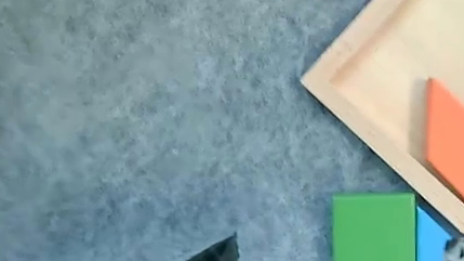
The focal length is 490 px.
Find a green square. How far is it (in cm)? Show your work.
Position in the image: (373, 223)
Edge pixels: (333, 233), (414, 233)
Size in pixels = 414 - 333 = 81 px
Physical size ≈ 3.4 cm
Distance from the camera = focal length × physical size / size in pixels = 490 × 3.4 / 81 = 20.6 cm
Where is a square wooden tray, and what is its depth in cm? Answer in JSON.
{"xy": [433, 23], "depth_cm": 20.9}
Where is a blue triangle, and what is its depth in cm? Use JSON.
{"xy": [431, 235], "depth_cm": 21.0}
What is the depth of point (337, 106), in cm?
21.4
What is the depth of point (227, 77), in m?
0.229
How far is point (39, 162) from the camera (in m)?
0.251
